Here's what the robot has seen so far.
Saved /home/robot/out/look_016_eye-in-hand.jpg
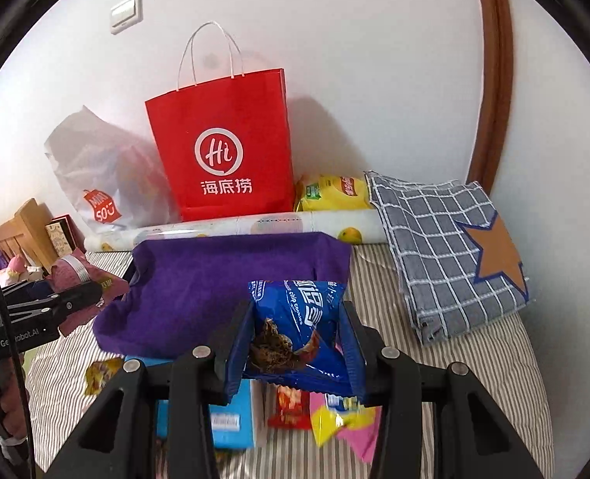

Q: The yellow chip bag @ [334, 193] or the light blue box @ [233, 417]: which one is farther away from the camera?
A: the yellow chip bag
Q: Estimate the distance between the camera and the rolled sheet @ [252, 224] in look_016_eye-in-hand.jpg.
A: 0.383 m
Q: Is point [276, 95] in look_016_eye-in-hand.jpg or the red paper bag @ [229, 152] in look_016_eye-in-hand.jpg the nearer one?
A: point [276, 95] in look_016_eye-in-hand.jpg
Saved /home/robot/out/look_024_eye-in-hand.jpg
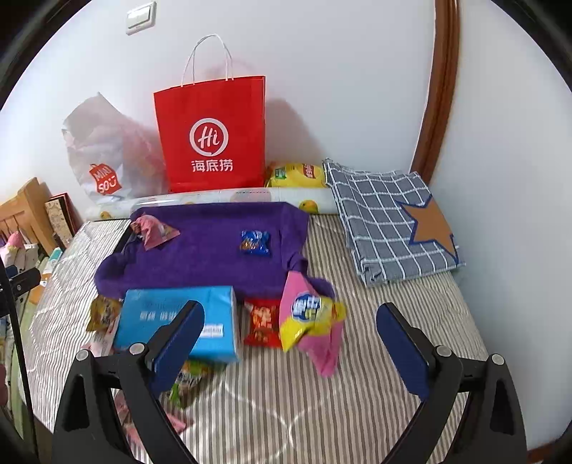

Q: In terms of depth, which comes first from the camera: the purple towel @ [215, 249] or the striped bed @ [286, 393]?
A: the striped bed
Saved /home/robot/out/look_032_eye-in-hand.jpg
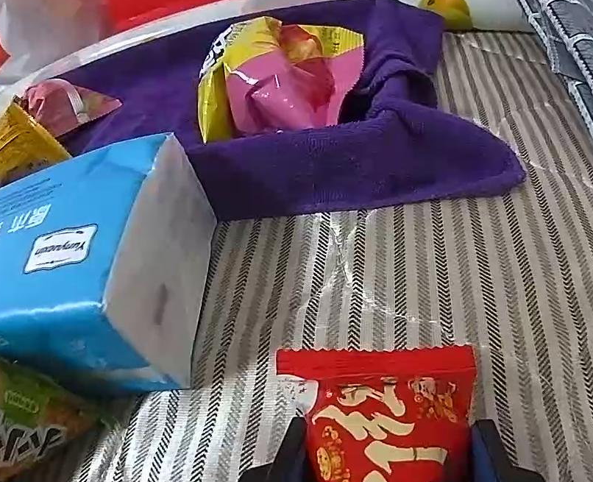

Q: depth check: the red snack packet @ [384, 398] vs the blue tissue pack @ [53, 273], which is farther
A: the blue tissue pack
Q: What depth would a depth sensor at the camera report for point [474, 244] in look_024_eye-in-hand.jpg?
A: 0.395 m
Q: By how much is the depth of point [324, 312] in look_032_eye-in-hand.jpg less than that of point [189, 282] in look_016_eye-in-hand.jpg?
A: 0.187 m
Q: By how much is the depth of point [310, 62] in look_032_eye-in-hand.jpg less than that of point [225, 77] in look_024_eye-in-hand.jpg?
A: 0.185 m
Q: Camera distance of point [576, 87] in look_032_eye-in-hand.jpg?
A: 0.218 m
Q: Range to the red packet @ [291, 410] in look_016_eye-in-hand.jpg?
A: 0.191 m
